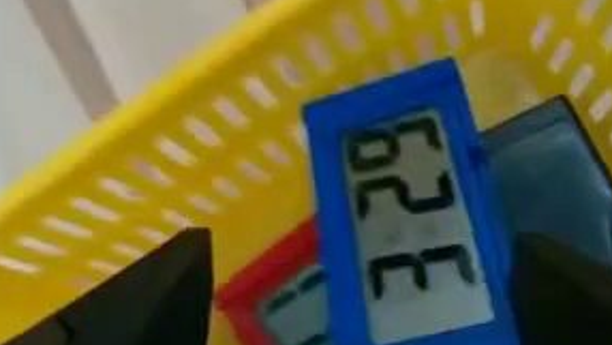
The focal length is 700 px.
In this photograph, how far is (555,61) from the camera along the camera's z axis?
150 mm

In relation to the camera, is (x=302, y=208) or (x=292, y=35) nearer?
(x=292, y=35)

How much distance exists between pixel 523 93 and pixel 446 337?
72mm

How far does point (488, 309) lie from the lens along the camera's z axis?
0.386ft

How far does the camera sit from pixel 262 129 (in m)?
0.147

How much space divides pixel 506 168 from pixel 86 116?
0.115 metres

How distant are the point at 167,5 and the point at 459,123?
0.100 meters

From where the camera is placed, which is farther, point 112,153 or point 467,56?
point 467,56

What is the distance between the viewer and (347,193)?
0.135 meters

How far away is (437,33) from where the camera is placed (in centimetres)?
15.0

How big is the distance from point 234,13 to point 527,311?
121 mm

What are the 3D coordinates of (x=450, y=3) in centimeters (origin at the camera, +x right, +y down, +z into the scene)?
(3.0, -3.5, 14.3)

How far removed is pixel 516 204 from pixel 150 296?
8.7cm

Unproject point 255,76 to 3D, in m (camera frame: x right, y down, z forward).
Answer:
(-0.010, -0.019, 0.132)

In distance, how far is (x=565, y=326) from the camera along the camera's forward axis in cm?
8.8

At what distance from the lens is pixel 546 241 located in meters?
0.102

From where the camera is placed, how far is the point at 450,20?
0.487 feet

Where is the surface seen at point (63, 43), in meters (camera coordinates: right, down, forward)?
(-0.072, -0.038, 0.202)

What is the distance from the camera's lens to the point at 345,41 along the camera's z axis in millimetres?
137
